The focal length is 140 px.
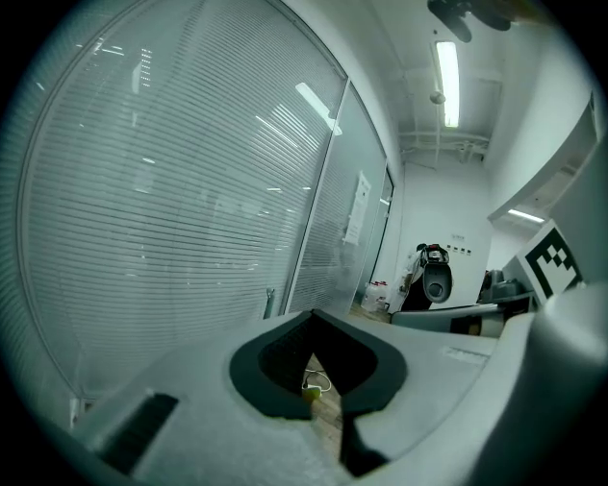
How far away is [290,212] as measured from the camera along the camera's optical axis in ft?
2.665

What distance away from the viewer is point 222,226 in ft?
1.837

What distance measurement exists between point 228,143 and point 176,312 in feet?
2.403

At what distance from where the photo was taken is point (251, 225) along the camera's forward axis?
66.1cm

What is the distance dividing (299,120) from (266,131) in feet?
0.822

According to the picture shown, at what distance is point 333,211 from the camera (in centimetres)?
109.6

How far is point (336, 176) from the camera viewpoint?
1.018 m

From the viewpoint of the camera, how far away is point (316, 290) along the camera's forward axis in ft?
3.939

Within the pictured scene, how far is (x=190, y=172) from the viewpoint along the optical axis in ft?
1.354

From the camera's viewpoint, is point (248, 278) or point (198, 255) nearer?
point (198, 255)

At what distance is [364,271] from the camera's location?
2356mm

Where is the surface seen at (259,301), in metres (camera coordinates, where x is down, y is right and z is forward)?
(0.340, -0.260, 0.793)

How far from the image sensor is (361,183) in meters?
1.324

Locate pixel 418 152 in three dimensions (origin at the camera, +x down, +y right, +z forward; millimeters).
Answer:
(-1979, 2472, 2351)

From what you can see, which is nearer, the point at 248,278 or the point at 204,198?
the point at 204,198

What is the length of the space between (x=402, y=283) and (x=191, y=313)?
2.904 meters

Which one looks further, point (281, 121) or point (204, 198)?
point (281, 121)

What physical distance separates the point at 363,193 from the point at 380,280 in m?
1.950

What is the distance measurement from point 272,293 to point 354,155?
1281 millimetres

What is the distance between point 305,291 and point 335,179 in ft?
2.908

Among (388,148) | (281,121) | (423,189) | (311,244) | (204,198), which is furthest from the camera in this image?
(423,189)

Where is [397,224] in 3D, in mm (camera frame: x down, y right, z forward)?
(-370, 1850, 2560)

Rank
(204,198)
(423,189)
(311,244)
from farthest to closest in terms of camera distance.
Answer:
(423,189), (311,244), (204,198)
